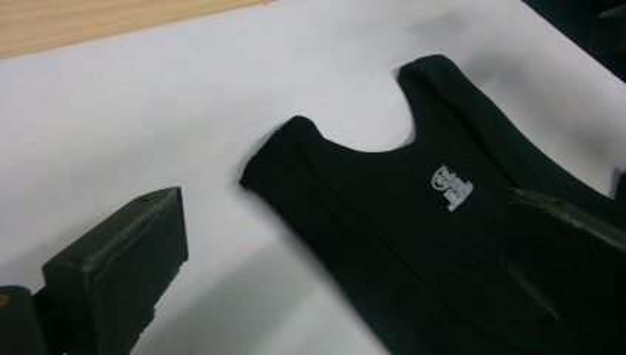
Tell me how far into the scene the white logo located at (x=452, y=185) sits, measured from the camera.
[A] 10.0 centimeters
[B] 2.5 centimeters
[C] 5.0 centimeters
[D] 20.0 centimeters
Answer:
[D] 20.0 centimeters
What depth does the camera see the black vest located at (x=414, y=244) at?
[A] 4.4 centimeters
[B] 16.7 centimeters
[C] 2.2 centimeters
[D] 8.5 centimeters
Answer:
[B] 16.7 centimeters
Please report the distance between the lens and pixel (x=530, y=56).
[A] 35.5 centimeters
[B] 78.1 centimeters
[C] 171.8 centimeters
Answer:
[A] 35.5 centimeters
What depth would a depth sensor at the camera report for pixel (x=346, y=305)?
[A] 8.6 centimeters
[B] 14.2 centimeters
Answer:
[B] 14.2 centimeters
I'd like the distance from the camera to pixel (x=572, y=28).
[A] 46.4 centimeters
[B] 93.4 centimeters
Answer:
[A] 46.4 centimeters
Report the point-to-point distance between the white logo located at (x=452, y=185) and the black vest located at (x=414, y=244).
[A] 30.0 centimeters
[B] 5.6 centimeters
[C] 17.2 centimeters
[D] 9.8 centimeters
Answer:
[B] 5.6 centimeters
Tell me if pixel (x=293, y=289) is nearer to the camera than 21 centimeters.
[A] No
[B] Yes
Answer:
[B] Yes
I'd like to know the distance between pixel (x=84, y=133) and pixel (x=99, y=93).
[A] 9.1 centimeters
[B] 17.7 centimeters
[C] 4.7 centimeters
[D] 2.4 centimeters
Answer:
[D] 2.4 centimeters
